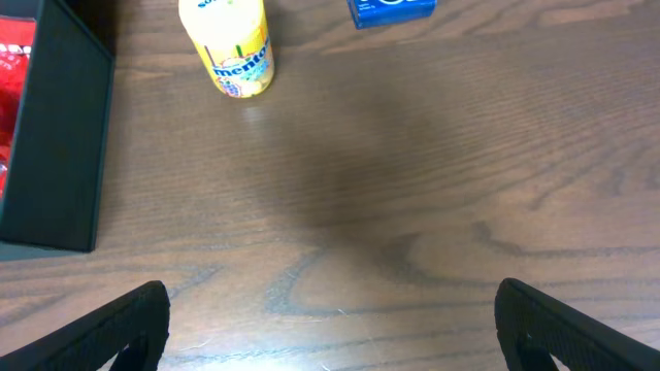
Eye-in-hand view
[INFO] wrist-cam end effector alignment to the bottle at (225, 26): Left by 0.068 meters, up by 0.075 meters
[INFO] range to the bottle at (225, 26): 0.218 meters
